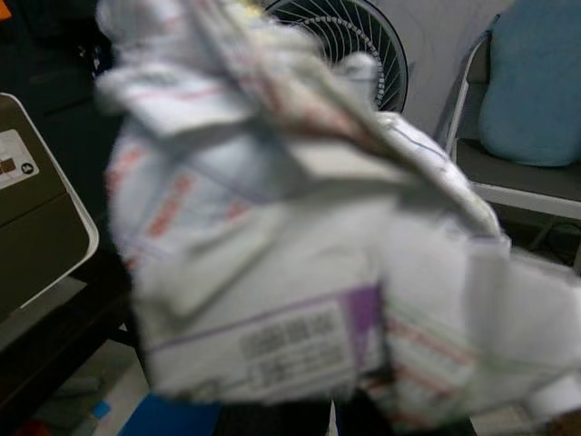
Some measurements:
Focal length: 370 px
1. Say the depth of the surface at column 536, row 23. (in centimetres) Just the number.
91.1
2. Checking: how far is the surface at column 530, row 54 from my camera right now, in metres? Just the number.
0.917
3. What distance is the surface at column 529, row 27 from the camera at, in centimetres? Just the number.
91.5
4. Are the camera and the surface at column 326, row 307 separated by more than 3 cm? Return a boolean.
True
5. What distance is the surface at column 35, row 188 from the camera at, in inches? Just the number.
15.0
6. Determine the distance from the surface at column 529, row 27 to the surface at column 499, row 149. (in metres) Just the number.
0.305
